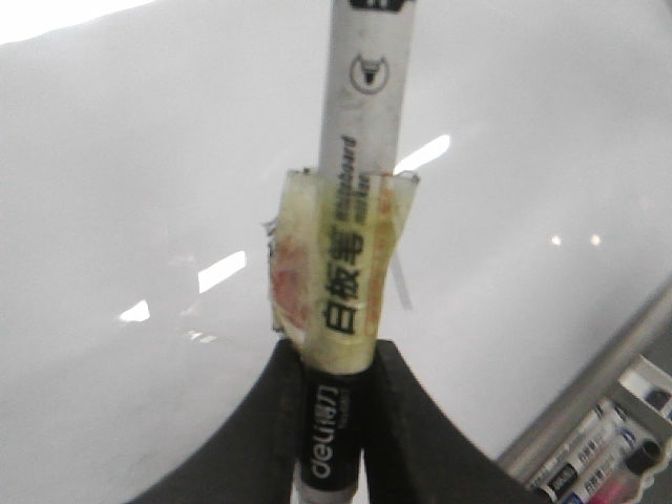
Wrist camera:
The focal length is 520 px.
whether point (247,417) is farther from the viewer than point (6,466) Answer: Nope.
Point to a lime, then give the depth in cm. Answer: No lime in this image.
distance camera point (229,99)
Give it in cm. Answer: 24.0 centimetres.
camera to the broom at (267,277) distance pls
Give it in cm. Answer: Not in frame.
Is a white marker in the frame? Answer: Yep.
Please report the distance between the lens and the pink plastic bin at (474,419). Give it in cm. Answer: No pink plastic bin in view.
